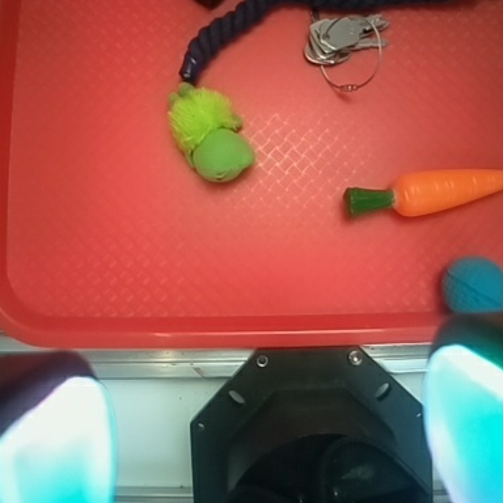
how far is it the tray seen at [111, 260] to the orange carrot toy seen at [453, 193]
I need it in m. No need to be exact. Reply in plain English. The Euclidean distance from the tray seen at [111, 260] to the orange carrot toy seen at [453, 193] measures 0.23 meters.
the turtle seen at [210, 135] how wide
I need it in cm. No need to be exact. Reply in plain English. The turtle seen at [210, 135] is roughly 4 centimeters across.
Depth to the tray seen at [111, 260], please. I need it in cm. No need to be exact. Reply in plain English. From the viewpoint of this photo, the tray seen at [111, 260] is 29 centimeters away.
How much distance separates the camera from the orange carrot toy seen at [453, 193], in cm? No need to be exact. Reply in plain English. The orange carrot toy seen at [453, 193] sits 28 centimeters from the camera.
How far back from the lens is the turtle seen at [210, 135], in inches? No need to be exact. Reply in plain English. The turtle seen at [210, 135] lies at roughly 10 inches from the camera.
